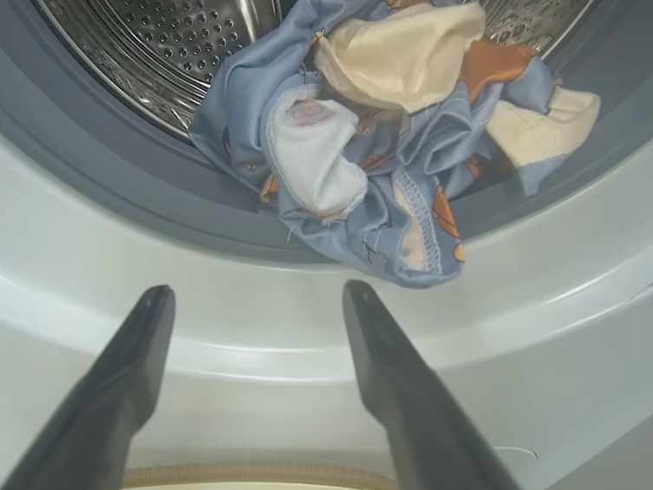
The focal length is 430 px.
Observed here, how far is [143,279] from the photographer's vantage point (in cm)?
20.4

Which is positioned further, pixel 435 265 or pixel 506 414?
pixel 506 414

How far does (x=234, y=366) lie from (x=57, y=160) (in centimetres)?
14.5

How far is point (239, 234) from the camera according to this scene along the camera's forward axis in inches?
7.76

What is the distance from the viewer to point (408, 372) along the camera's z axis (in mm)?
77

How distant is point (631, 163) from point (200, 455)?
12.07 inches

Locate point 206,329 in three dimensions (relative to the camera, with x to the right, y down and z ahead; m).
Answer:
(-0.067, 0.047, 0.234)

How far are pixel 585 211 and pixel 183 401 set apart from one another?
0.24m

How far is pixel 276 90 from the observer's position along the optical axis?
0.579 feet

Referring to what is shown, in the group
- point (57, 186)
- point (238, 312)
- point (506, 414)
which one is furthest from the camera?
point (506, 414)

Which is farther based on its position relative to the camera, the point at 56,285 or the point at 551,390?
the point at 551,390

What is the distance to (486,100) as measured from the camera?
0.17m

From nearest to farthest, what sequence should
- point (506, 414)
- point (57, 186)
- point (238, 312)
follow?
point (57, 186) → point (238, 312) → point (506, 414)

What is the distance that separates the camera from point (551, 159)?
0.570 feet

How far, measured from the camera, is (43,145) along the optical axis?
0.502 feet

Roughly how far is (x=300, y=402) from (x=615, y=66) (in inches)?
9.25

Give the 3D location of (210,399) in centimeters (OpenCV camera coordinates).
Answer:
(-7.0, 9.4, 25.7)

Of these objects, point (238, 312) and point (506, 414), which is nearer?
point (238, 312)

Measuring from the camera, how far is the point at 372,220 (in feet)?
0.56

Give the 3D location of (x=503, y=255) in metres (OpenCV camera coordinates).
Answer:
(0.089, 0.005, 0.231)

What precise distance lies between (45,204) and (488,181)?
0.639ft

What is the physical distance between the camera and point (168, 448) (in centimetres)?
29.1

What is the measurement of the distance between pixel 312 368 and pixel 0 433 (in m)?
0.21
